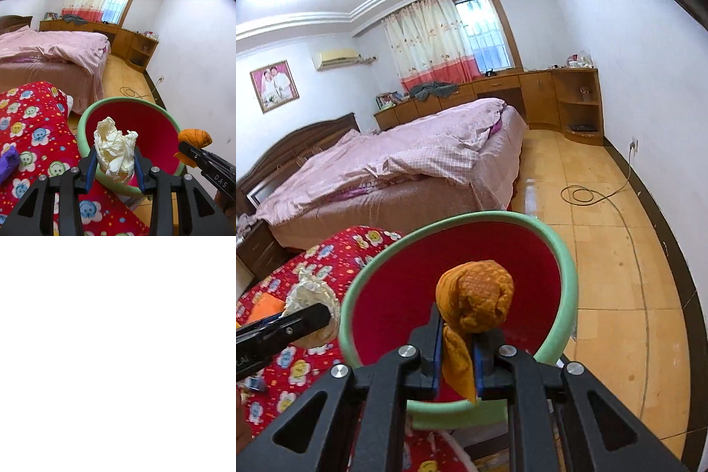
Input: Find the depth of the orange wad @ column 476, row 297. Answer in cm. Just the number.
Output: 7.7
Input: Tell me the distance from the viewpoint to the surface at column 294, row 327. Answer in cm. Just the number.
Output: 10.2
Input: Length of the straight line joining the orange wad @ column 476, row 297 and the surface at column 571, row 244, in cm? Just the number.
Output: 103.0
Input: Not the pixel distance, the real one: how far is the surface at column 271, row 279 from the surface at column 392, row 381, in cm? Just the number.
Output: 53.0
Input: Where along the depth axis is the surface at column 392, row 381, counting from the camera, in cm? Just the number.
Output: 5.6
Input: Which is more close to camera, the surface at column 312, row 228 or the surface at column 483, row 248?
Output: surface at column 483, row 248
